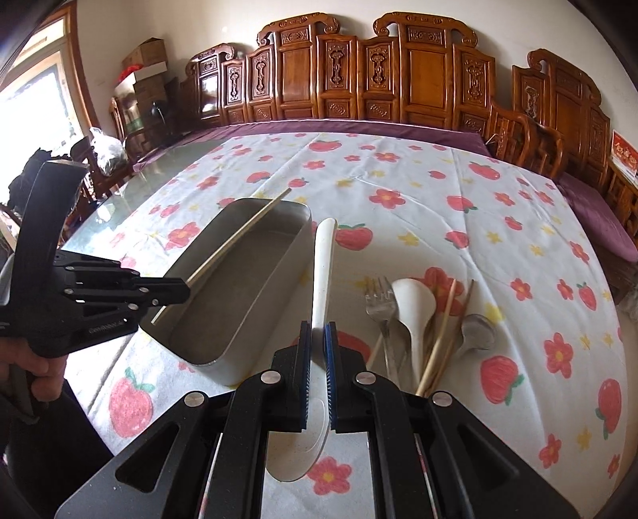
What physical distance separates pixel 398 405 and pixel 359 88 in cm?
134.2

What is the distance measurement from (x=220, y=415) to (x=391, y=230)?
0.969 feet

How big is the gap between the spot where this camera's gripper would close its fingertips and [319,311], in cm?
1.4

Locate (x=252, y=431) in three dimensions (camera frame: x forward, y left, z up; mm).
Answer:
(55, 18, -44)

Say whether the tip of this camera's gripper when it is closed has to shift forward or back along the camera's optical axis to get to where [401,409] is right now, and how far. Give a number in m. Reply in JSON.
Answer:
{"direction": "back", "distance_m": 0.066}

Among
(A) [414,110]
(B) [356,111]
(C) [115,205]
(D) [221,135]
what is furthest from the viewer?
(D) [221,135]

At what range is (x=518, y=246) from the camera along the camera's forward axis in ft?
0.879

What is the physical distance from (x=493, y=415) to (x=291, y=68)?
5.150 feet

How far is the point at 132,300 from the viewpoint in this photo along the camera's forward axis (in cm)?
13.3

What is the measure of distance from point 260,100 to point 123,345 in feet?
4.931

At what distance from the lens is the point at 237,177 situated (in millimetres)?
479

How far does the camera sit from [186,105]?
1.406 m

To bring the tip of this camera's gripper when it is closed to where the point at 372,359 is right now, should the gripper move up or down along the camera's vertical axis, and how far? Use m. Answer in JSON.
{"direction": "down", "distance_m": 0.042}

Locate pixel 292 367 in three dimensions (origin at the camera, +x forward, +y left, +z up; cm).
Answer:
(8.7, 0.9, -3.7)

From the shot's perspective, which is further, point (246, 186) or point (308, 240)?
point (246, 186)

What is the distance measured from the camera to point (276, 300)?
22.8cm

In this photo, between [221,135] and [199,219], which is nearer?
[199,219]

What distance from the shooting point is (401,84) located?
2.925 ft

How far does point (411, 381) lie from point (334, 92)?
134.0 centimetres

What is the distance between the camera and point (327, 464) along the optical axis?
14.6 cm

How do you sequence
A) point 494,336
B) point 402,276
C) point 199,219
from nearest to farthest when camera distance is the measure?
point 494,336, point 402,276, point 199,219

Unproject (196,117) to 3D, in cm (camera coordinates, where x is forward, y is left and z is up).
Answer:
(143.7, 92.1, 115.6)

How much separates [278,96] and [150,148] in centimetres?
100.2

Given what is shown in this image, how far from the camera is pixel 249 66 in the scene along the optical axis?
1.097m

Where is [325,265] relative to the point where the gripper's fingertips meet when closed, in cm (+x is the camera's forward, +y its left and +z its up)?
(1.2, -0.4, 3.9)

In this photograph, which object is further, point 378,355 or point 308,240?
point 308,240

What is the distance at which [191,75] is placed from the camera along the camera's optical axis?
1.234m
